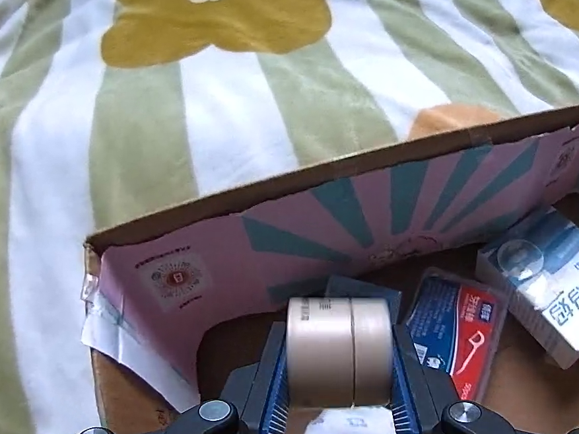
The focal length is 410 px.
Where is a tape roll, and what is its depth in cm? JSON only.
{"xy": [338, 340], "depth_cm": 10.7}
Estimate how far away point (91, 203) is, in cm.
22.0
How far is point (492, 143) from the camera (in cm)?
18.4
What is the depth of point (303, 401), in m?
0.106
